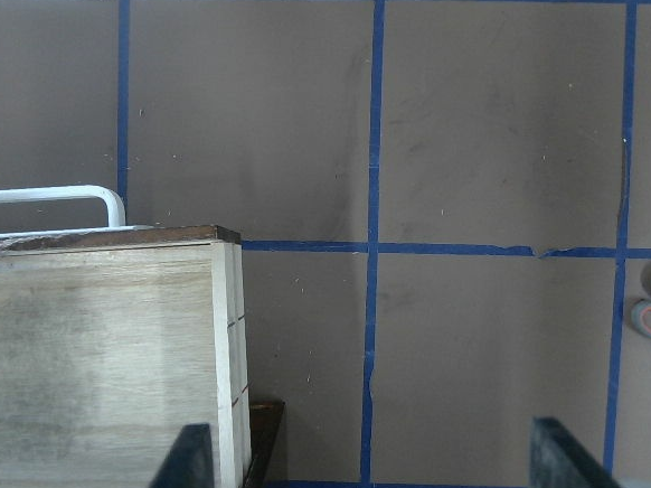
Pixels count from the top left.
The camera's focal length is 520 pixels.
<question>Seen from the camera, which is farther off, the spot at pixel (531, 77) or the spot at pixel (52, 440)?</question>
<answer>the spot at pixel (531, 77)</answer>
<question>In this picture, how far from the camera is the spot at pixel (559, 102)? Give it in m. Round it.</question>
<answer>roughly 0.49 m</answer>
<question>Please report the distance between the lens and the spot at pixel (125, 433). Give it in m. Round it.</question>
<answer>roughly 0.39 m</answer>
